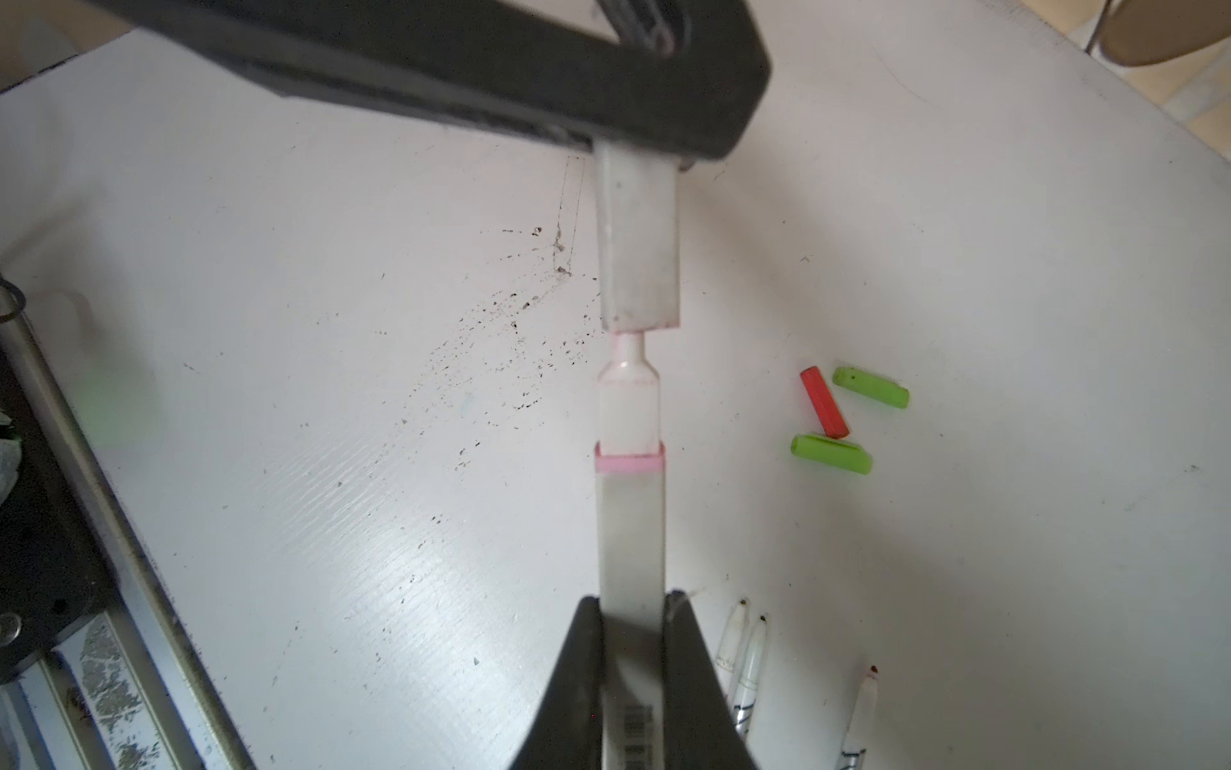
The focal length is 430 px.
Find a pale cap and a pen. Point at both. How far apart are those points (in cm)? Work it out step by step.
Pale cap: at (640, 254), depth ≈ 7.0 cm
Pen: at (631, 520), depth ≈ 8.1 cm
Difference in the image plane ≈ 4.4 cm
Depth difference = 8.1 - 7.0 = 1.1 cm
Straight-line distance = √(difference in the image plane² + depth difference²) = √(4.4² + 1.1²) = 4.5 cm
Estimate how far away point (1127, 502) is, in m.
0.26
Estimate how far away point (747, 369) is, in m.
0.26
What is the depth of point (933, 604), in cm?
23.3
